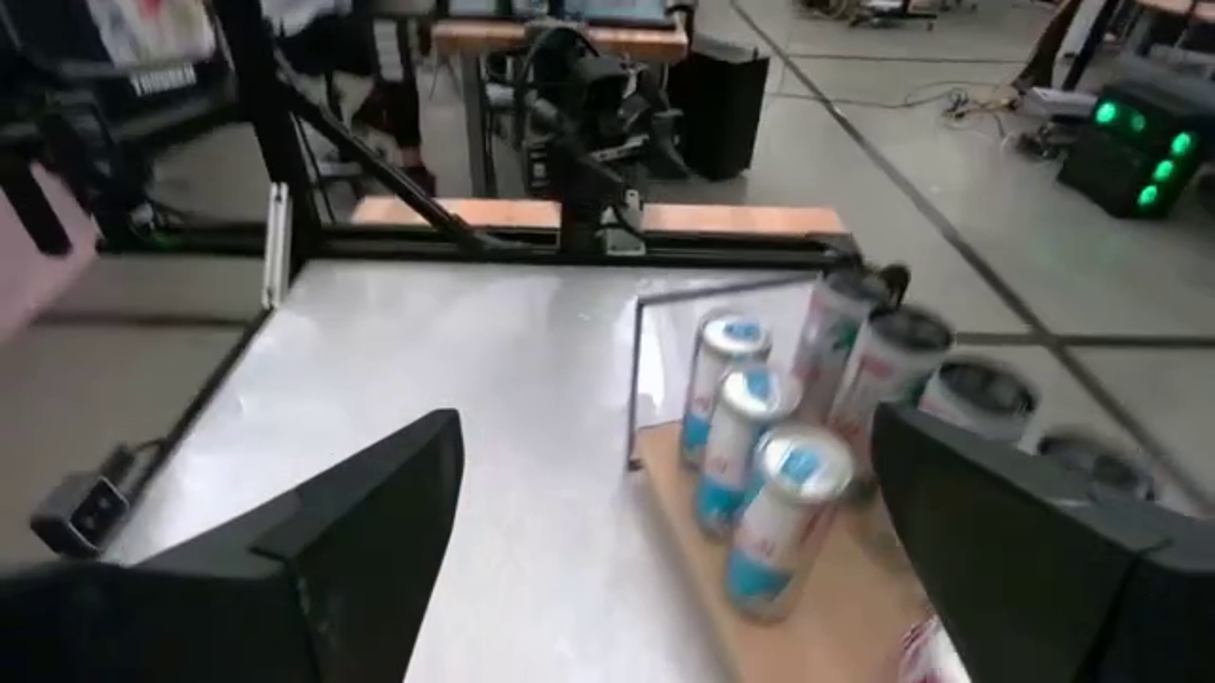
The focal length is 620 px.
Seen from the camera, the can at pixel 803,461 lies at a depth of 34.1 centimeters.
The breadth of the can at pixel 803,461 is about 4.8 centimeters.
